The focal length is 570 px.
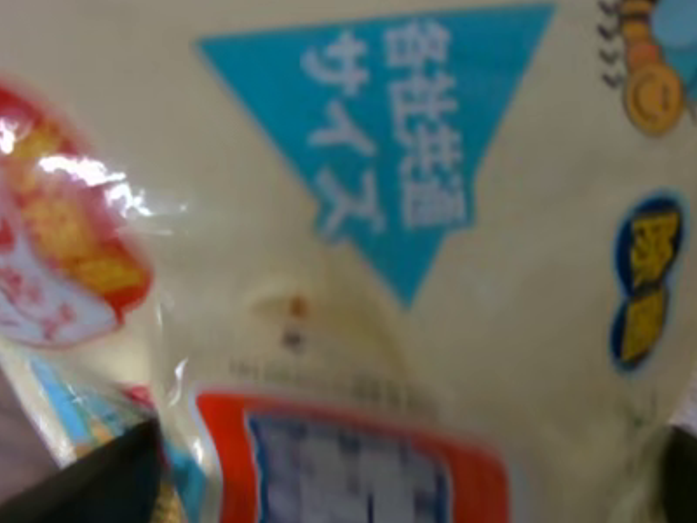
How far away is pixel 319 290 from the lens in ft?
0.214

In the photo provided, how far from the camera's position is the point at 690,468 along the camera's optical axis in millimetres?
77

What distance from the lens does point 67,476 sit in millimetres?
77

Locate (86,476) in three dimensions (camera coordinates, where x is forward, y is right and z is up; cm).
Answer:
(7.7, -3.3, -2.8)

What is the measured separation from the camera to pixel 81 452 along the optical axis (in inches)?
3.69

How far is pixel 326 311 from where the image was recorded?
0.215 feet

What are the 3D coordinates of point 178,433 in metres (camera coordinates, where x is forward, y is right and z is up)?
(0.077, -0.022, -0.022)

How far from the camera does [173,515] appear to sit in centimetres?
8.6

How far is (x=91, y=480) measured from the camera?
0.077 metres

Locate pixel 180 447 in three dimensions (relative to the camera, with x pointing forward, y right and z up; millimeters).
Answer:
(78, -22, -24)

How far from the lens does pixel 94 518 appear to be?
7.7cm

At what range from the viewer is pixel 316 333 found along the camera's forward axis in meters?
0.066

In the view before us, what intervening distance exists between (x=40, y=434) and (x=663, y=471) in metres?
0.118
